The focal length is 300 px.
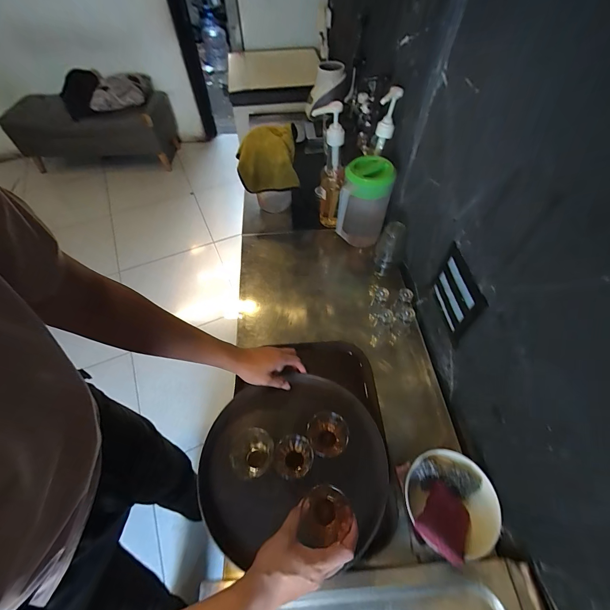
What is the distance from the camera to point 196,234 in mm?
2066

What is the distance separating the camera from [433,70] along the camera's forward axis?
0.62 metres

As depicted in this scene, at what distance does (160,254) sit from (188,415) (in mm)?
1195

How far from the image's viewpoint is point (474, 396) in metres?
0.56

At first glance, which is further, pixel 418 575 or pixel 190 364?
pixel 190 364

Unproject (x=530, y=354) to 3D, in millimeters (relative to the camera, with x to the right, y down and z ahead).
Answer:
(307, 67, 414)

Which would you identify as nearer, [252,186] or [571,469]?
[571,469]

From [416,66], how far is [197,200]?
1.90 metres

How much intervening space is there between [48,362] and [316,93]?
1.61 meters

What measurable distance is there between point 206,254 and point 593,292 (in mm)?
1936

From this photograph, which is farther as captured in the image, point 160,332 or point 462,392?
point 462,392

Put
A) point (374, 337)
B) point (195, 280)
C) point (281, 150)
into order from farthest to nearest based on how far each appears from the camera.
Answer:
1. point (195, 280)
2. point (281, 150)
3. point (374, 337)

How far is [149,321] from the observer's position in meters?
0.47

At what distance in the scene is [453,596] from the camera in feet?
1.55

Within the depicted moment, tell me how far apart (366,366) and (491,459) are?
278mm

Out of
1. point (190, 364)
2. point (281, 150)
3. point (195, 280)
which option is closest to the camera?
point (281, 150)

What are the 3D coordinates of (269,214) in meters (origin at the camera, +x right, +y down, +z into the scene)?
(-0.119, -0.305, 1.022)

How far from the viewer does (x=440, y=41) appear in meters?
0.55

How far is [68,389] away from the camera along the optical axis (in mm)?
332

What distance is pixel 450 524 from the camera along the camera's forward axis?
1.649ft

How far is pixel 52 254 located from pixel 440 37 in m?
0.70

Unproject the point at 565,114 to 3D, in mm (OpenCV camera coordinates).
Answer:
(377, -276, 441)

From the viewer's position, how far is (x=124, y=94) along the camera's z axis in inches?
81.13
